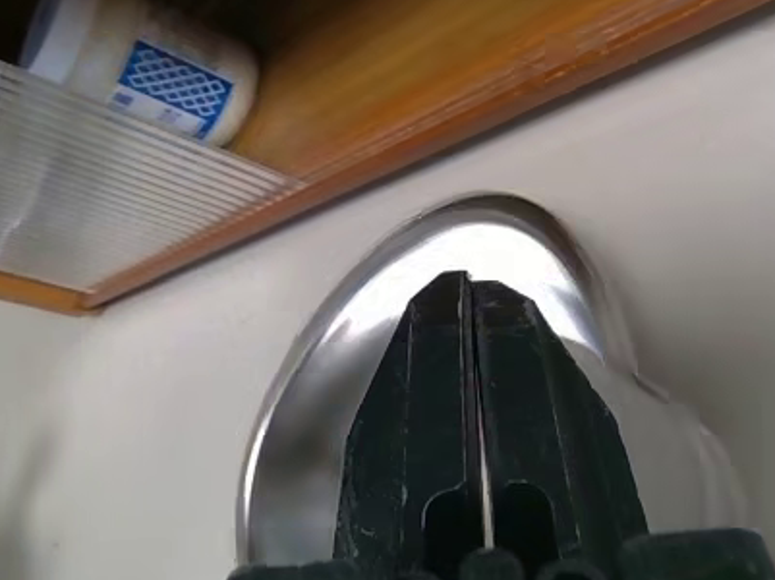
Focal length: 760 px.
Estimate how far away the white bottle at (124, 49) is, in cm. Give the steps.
True size ~ 10.2 cm
Edge pixels: (37, 11), (251, 105)
Size in the image = sqrt((251 - 37)**2 + (105 - 11)**2) = 234 px
Distance from the camera = focal length * true size / size in the image = 760 * 10.2 / 234 = 33.1 cm
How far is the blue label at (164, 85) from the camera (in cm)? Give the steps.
True size ~ 4.9 cm
Edge pixels: (124, 67), (221, 111)
Size in the image = sqrt((221 - 124)**2 + (111 - 67)**2) = 107 px
Distance from the camera = focal length * true size / size in the image = 760 * 4.9 / 107 = 34.8 cm
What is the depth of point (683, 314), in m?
0.196
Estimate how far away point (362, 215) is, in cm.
31.3
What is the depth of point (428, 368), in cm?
8.7
